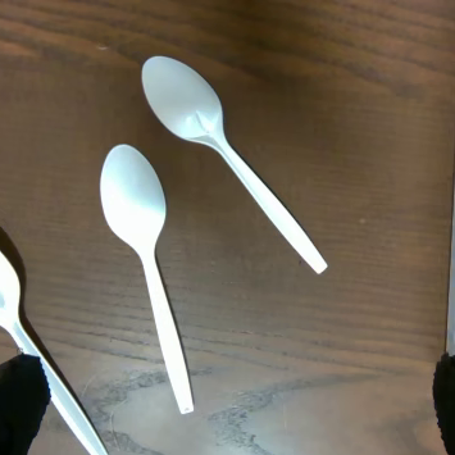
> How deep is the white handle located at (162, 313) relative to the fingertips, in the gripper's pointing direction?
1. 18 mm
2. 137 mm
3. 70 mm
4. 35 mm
2
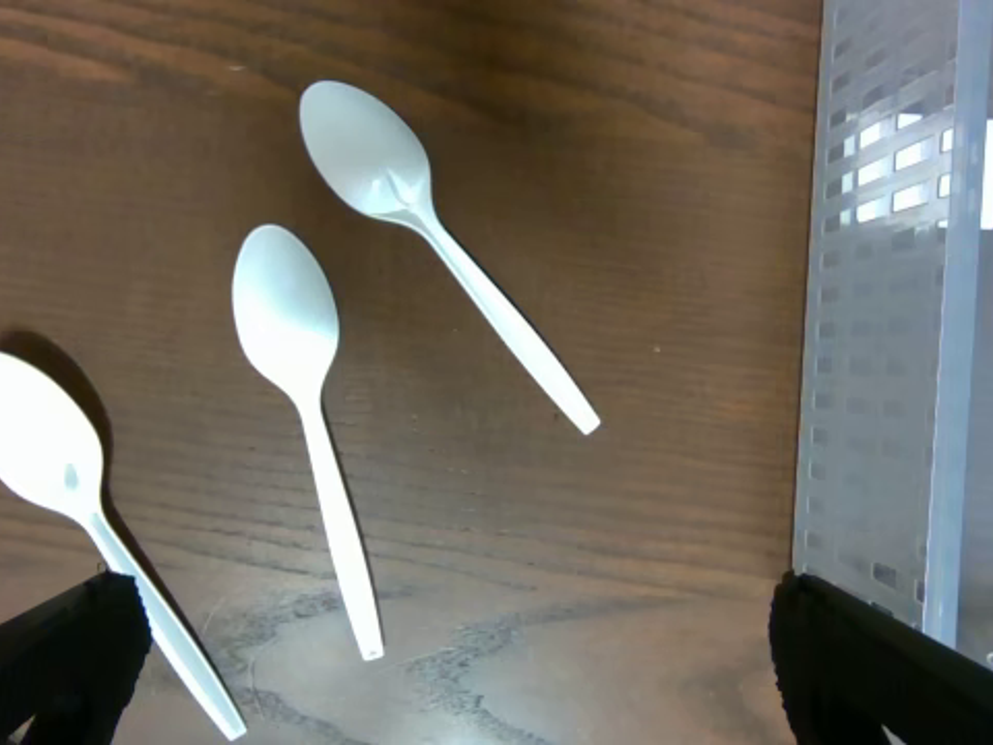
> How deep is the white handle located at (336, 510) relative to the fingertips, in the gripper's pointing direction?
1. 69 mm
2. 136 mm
2
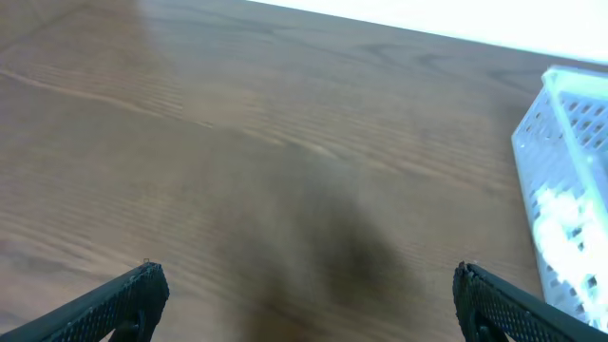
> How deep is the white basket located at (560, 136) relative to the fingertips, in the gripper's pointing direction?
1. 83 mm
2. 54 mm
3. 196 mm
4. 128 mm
3
